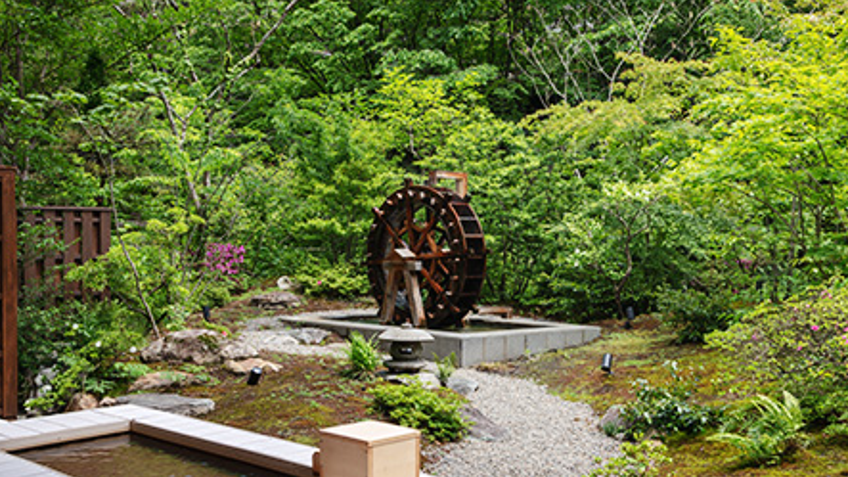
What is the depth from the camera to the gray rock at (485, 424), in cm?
643.2
